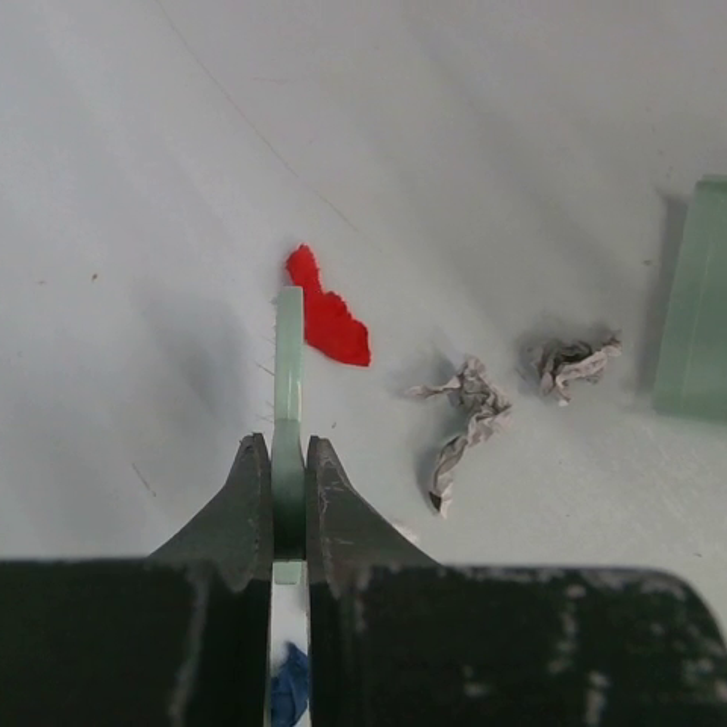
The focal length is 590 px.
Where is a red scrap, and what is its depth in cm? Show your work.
Location: (333, 332)
Endpoints: (286, 265), (359, 366)
Apparent span = √((359 - 286)² + (366 - 265)²) = 125 px
Real span ≈ 7.7 cm
Distance from the camera = focal length × real span / apparent span = 590 × 7.7 / 125 = 36.3 cm
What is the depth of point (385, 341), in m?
0.364
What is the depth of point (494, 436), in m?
0.354
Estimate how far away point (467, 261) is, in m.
0.366
